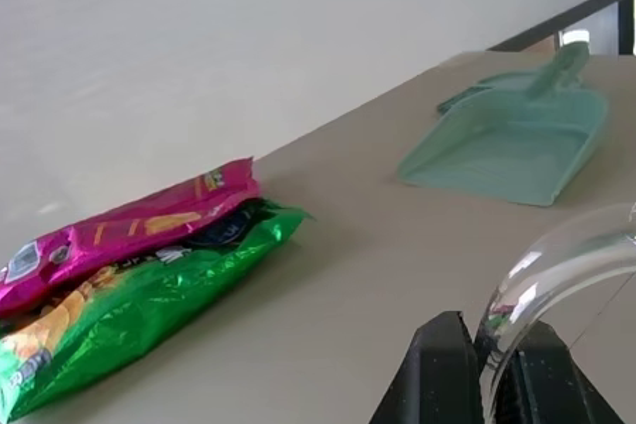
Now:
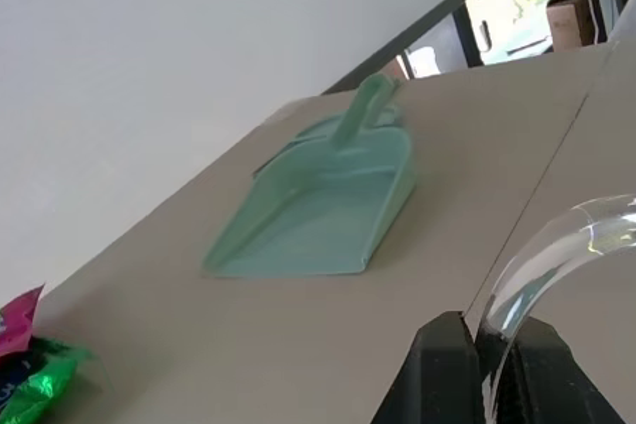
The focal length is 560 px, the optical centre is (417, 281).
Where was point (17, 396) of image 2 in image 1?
[255, 232]
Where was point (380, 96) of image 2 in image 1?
[578, 62]
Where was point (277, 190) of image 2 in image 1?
[464, 124]
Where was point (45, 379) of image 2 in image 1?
[276, 225]
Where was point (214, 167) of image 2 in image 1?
[391, 94]
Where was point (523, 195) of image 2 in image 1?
out of view
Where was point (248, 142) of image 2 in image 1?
[424, 78]
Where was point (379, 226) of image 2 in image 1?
[569, 173]
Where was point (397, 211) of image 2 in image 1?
[582, 165]
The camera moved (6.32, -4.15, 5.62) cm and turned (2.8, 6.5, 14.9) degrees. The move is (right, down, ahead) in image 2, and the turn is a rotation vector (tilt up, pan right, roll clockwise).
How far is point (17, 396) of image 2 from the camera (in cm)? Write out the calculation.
Same point in image 1: (255, 232)
Lens distortion: too large to triangulate
Depth ≈ 29.5 cm
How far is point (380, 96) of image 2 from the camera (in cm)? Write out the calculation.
Same point in image 1: (578, 62)
Lens distortion: small
Corrected for the turn = (578, 62) rotated by (-2.8, -6.5, -14.9) degrees = (454, 72)
Disparity in x = 454 - 380 = 74 px
Pixels from centre = 454 - 417 = 37 px
Depth = (focal length × move right - pixels from centre × move ahead) / disparity = (560 × 6.32 - 37 × 5.62) / 74 = (3539.2 - 207.94) / 74 = 3331.26 / 74 = 45.0 cm
